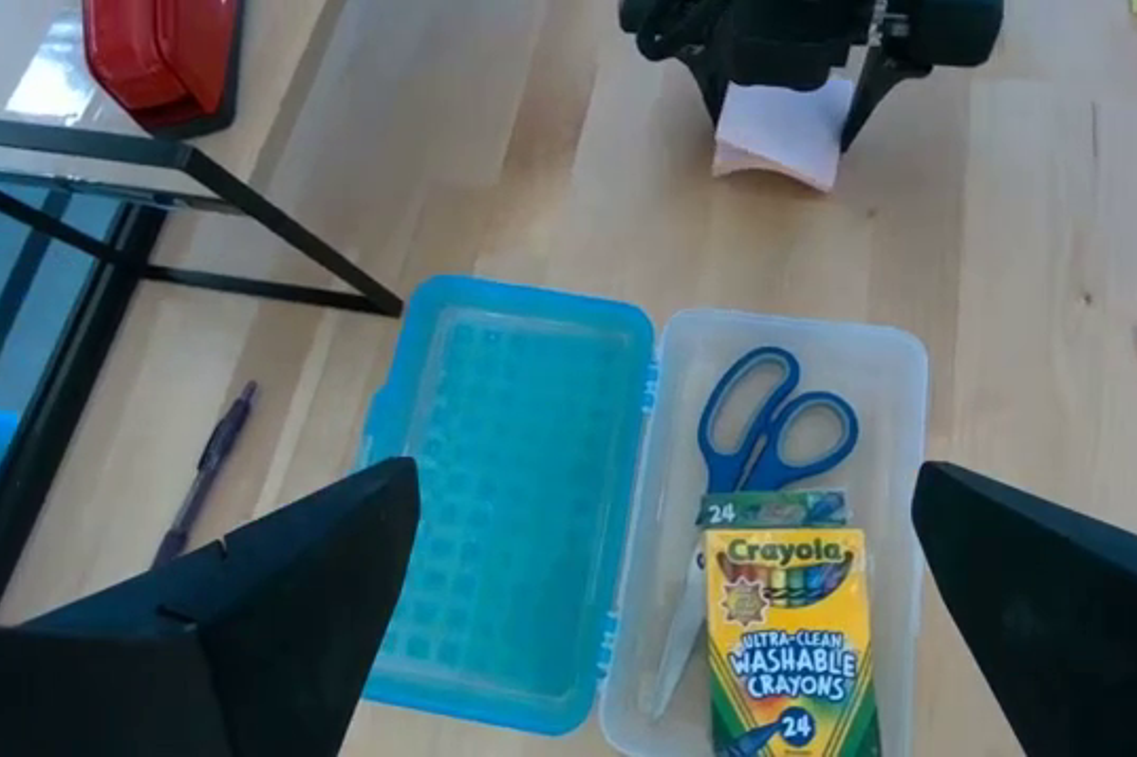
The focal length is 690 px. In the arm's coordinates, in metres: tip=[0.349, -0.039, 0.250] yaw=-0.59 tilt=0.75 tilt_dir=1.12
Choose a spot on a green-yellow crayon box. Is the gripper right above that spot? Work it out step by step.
Green-yellow crayon box: pixel (785, 643)
Where the gripper would land: (690, 613)
Error right in the image ≈ 0.042 m
Error up in the image ≈ -0.015 m
Image right, in the arm's axes = (cos(yaw), sin(yaw)) = (cos(-0.59), sin(-0.59)) = (0.831, -0.556)
Image up, in the arm's axes = (-sin(yaw), cos(yaw)) = (0.556, 0.831)
Move = error right · image right + error up · image up = 0.042 · (0.831, -0.556) + (-0.015) · (0.556, 0.831) = (0.027, -0.036) m
New position = tip + move = (0.349, -0.039) + (0.027, -0.036) = (0.376, -0.075) m
Length of the move = √(0.027² + (-0.036)²) = 0.045 m
Lined up (within 0.02 m)? 0.045 ≥ 0.02, so no
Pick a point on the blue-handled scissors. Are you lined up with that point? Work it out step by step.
Blue-handled scissors: pixel (770, 428)
Where the gripper would land: (690, 613)
Error right in the image ≈ 0.046 m
Error up in the image ≈ 0.091 m
Image right, in the arm's axes = (cos(yaw), sin(yaw)) = (cos(-0.59), sin(-0.59)) = (0.831, -0.556)
Image up, in the arm's axes = (-sin(yaw), cos(yaw)) = (0.556, 0.831)
Move = error right · image right + error up · image up = 0.046 · (0.831, -0.556) + 0.091 · (0.556, 0.831) = (0.089, 0.050) m
New position = tip + move = (0.349, -0.039) + (0.089, 0.050) = (0.438, 0.011) m
Length of the move = √(0.089² + 0.050²) = 0.102 m
Lined up (within 0.02 m)? 0.102 ≥ 0.02, so no
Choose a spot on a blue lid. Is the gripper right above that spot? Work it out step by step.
Blue lid: pixel (501, 493)
Where the gripper would land: (690, 613)
Error right in the image ≈ -0.099 m
Error up in the image ≈ 0.063 m
Image right, in the arm's axes = (cos(yaw), sin(yaw)) = (cos(-0.59), sin(-0.59)) = (0.831, -0.556)
Image up, in the arm's axes = (-sin(yaw), cos(yaw)) = (0.556, 0.831)
Move = error right · image right + error up · image up = -0.099 · (0.831, -0.556) + 0.063 · (0.556, 0.831) = (-0.047, 0.107) m
New position = tip + move = (0.349, -0.039) + (-0.047, 0.107) = (0.302, 0.068) m
Length of the move = √((-0.047)² + 0.107²) = 0.117 m
Lined up (within 0.02 m)? 0.117 ≥ 0.02, so no
